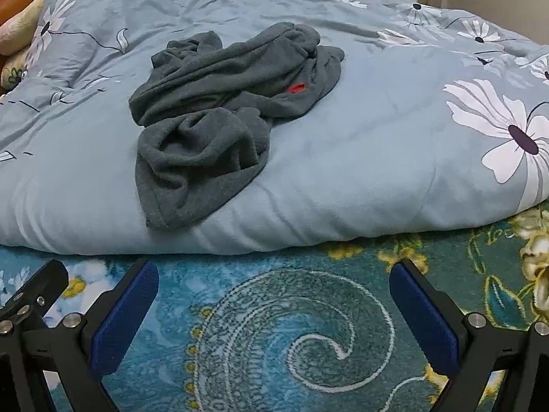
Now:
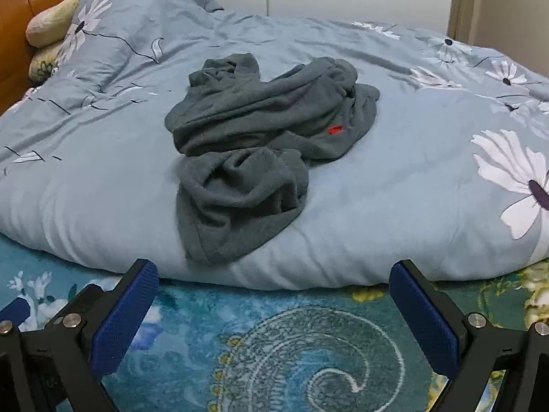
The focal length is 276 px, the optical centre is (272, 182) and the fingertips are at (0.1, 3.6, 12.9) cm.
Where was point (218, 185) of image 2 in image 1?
[175, 148]
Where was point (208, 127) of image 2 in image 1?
[163, 95]
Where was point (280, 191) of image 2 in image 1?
[237, 147]
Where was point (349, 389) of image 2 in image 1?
[334, 356]
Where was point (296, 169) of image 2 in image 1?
[253, 125]
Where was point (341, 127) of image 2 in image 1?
[303, 86]
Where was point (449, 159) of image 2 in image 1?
[420, 109]
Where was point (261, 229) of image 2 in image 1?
[219, 187]
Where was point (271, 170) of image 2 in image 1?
[225, 126]
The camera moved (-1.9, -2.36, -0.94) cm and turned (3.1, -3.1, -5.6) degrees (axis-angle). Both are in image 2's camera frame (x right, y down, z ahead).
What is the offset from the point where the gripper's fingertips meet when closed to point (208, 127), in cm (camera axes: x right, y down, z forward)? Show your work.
In image 1: (163, 95)
Lens distortion: too large to triangulate
Estimated depth ≈ 24.7 cm
Right of the camera ≈ -5.9 cm
Down from the camera ≈ -5.1 cm
Offset = (right, down, depth) - fingertips = (-5.9, -5.1, 24.7) - (0.1, 3.6, 12.9) = (-6.0, -8.7, 11.8) cm
Between the fingers? no
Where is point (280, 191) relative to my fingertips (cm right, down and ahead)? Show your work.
In image 1: (237, 147)
Lens distortion: small
With the camera's turn undone = (237, 147) rotated by (-3.1, 3.1, 5.6) degrees = (255, 160)
Shift in y = 160 - 191 = -31 px
Pixels from centre = 160 - 182 = -22 px
Depth = (focal length × move down - pixels from centre × move ahead) / shift = (276 × (-2.36) - (-22) × (-0.94)) / (-31) = (-651.36 - 20.68) / (-31) = -672.04 / (-31) = 21.7 cm
Right of the camera = (x - centre x) × depth / focal length = (280 - 272) × 21.7 / 276 = 0.6 cm
Down from the camera = (y - centre y) × depth / focal length = (191 - 182) × 21.7 / 276 = 0.7 cm
Offset = (right, down, depth) - fingertips = (0.6, 0.7, 21.7) - (0.1, 3.6, 12.9) = (0.5, -2.9, 8.8) cm
Between the fingers? no
